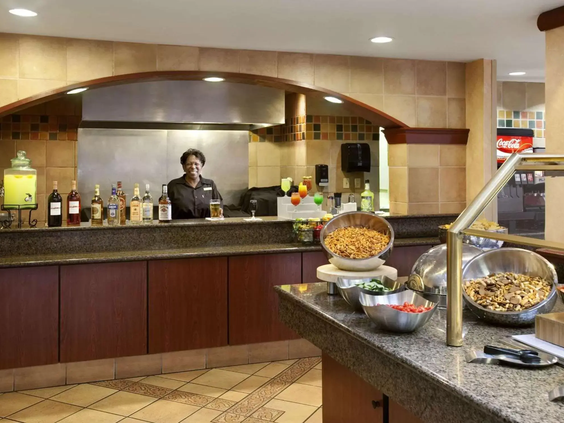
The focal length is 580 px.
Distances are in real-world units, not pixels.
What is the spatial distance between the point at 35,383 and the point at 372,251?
275cm

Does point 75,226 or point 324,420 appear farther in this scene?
point 75,226

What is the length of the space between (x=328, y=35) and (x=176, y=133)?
9.93 ft

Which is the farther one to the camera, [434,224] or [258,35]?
[434,224]

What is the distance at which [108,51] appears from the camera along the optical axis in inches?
182

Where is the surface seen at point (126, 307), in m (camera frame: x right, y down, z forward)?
(-1.15, 0.71, 4.26)

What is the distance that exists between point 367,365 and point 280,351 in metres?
2.73

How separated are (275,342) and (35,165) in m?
3.95

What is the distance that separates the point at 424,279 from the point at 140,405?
2237mm

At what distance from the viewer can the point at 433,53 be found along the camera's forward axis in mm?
5322

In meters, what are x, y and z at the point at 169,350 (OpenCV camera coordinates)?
(-0.85, 1.05, 4.38)

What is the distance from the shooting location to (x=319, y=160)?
7496 millimetres

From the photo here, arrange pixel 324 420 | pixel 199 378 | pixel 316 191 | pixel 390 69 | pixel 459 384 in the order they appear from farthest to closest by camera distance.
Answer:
pixel 316 191
pixel 390 69
pixel 199 378
pixel 324 420
pixel 459 384

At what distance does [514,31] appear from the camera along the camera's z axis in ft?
15.0

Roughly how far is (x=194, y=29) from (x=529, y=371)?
11.2 ft

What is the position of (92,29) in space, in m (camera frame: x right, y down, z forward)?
(-1.40, -1.35, 4.27)

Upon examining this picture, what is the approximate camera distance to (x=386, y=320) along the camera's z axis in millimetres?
2092

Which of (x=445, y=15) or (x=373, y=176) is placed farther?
(x=373, y=176)

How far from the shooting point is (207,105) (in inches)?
246

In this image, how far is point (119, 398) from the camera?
395 cm

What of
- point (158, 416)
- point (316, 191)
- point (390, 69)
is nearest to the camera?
point (158, 416)

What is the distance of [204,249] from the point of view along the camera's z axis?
4.61m

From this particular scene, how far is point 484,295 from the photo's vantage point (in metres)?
2.28
